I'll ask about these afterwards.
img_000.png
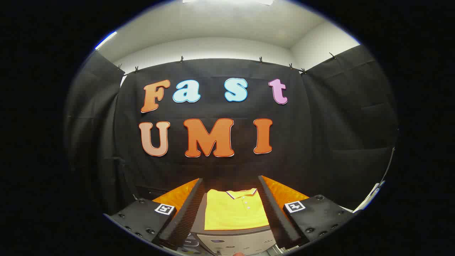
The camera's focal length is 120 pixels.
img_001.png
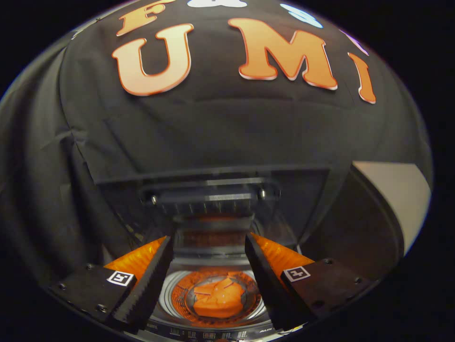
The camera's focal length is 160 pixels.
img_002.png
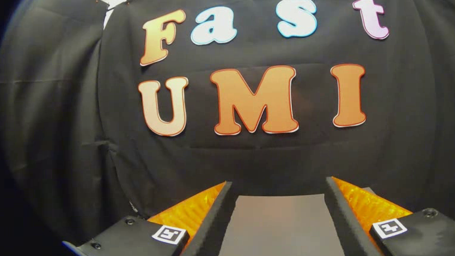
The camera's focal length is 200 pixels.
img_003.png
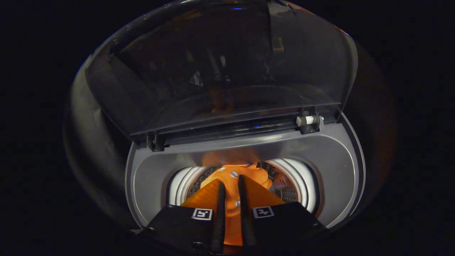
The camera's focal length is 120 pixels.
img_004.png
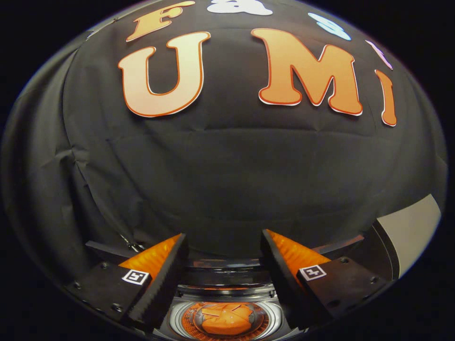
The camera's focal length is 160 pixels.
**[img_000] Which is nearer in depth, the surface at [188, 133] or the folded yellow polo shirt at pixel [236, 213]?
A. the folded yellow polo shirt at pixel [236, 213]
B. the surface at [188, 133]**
A. the folded yellow polo shirt at pixel [236, 213]

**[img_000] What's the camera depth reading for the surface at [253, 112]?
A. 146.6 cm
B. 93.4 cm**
B. 93.4 cm

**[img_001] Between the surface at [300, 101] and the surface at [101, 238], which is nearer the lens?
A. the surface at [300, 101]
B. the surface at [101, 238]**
A. the surface at [300, 101]

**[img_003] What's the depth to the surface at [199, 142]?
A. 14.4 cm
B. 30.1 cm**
A. 14.4 cm

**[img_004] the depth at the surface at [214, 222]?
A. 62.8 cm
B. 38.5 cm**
A. 62.8 cm

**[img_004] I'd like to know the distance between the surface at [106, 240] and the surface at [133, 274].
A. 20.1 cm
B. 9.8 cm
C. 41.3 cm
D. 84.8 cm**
D. 84.8 cm

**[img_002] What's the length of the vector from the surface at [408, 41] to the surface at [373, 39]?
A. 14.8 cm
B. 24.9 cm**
B. 24.9 cm

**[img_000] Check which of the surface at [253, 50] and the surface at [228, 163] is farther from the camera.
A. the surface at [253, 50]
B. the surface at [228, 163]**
A. the surface at [253, 50]

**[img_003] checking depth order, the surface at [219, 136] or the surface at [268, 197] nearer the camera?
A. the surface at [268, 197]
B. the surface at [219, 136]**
A. the surface at [268, 197]

